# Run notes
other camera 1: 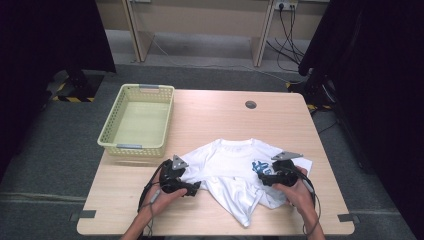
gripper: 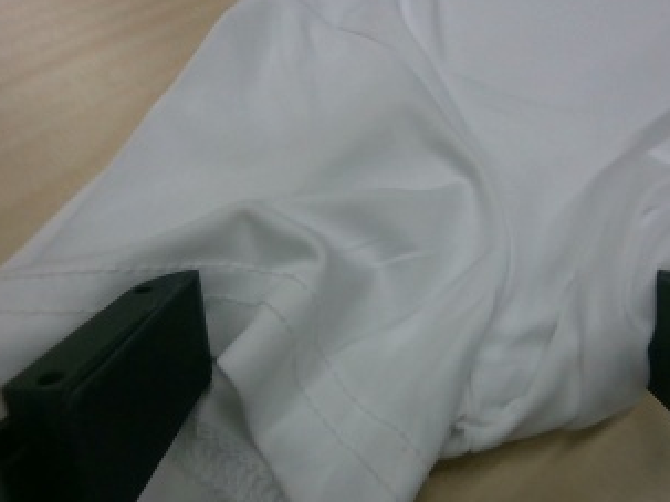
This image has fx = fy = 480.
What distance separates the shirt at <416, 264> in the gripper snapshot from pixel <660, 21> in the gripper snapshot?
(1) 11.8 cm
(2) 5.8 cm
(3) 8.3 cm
(1)
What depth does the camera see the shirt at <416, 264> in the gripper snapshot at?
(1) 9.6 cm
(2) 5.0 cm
(1)
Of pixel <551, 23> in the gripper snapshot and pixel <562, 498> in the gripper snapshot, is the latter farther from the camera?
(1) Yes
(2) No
(2)
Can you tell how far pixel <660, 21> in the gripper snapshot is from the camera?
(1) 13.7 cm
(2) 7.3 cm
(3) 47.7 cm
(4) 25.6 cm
(1)
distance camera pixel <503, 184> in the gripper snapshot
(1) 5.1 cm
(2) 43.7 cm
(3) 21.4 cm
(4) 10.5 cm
(4)
